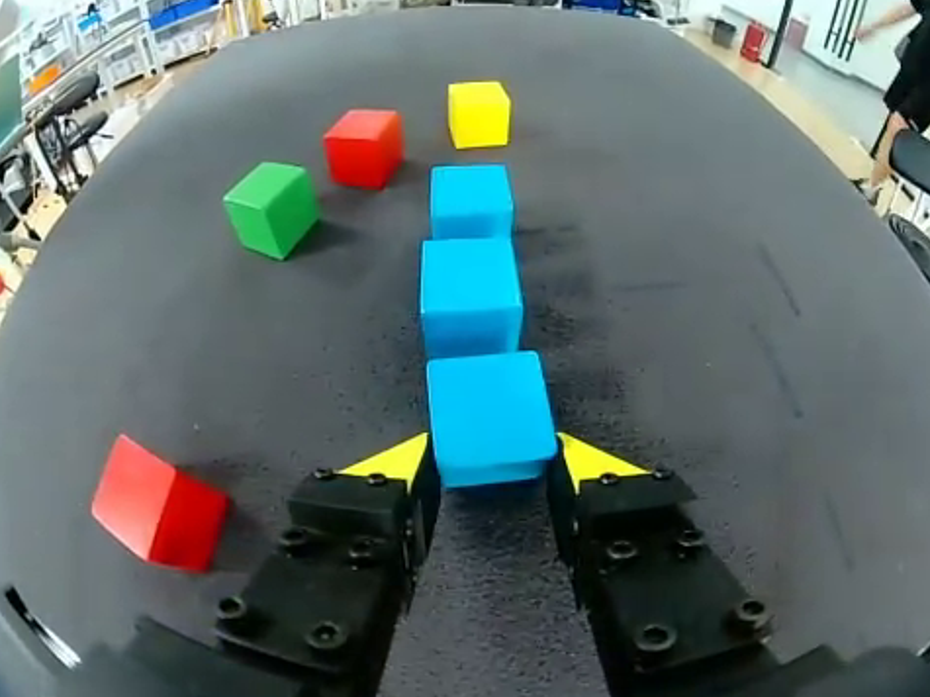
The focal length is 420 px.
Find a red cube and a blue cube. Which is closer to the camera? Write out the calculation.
Red cube: pixel (361, 149), depth ≈ 18.3 cm
Blue cube: pixel (488, 414), depth ≈ 9.3 cm
Compare the depths: 9.3 < 18.3
Closer to the camera: blue cube
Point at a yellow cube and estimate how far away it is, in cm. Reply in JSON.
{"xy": [476, 112], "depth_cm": 21.2}
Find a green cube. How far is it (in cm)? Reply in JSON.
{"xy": [275, 208], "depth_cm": 15.0}
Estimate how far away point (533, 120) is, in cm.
25.1
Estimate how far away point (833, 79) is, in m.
2.61
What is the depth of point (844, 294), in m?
0.17
